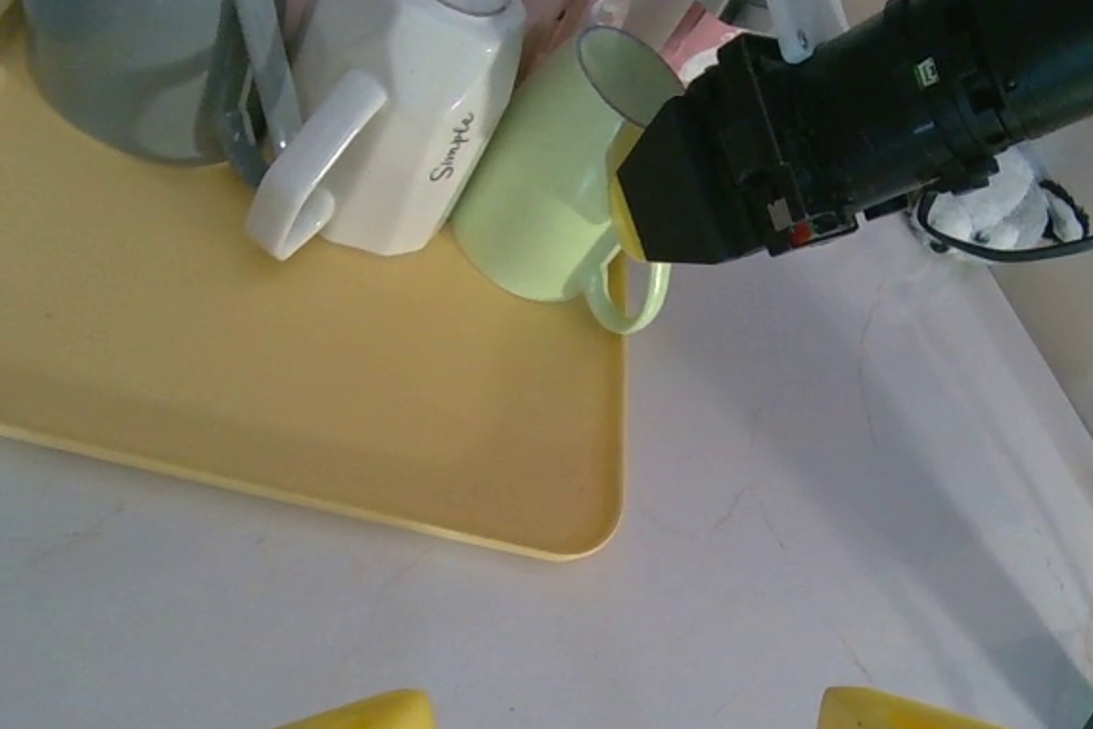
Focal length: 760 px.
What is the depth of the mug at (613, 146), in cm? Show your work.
True size ≈ 11.8 cm
Edges: (537, 299), (659, 55)
Apparent size = √((659 − 537)² + (299 − 55)²) = 273 px
Depth = focal length × true size / apparent size = 760 × 11.8 / 273 = 32.8 cm
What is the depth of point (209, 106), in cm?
27.0
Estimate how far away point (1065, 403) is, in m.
0.671
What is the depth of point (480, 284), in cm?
35.3
